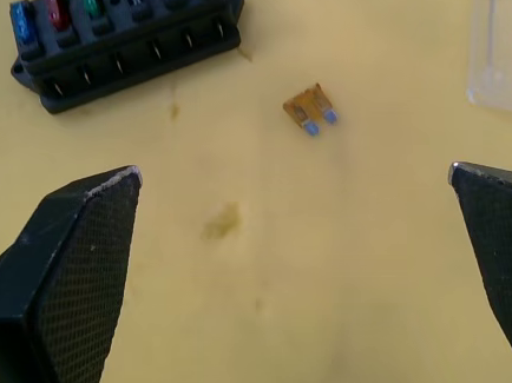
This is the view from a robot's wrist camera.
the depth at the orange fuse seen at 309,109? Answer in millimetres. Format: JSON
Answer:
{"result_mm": 194}
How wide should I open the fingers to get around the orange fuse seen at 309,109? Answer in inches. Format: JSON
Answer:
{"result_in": 0.7}
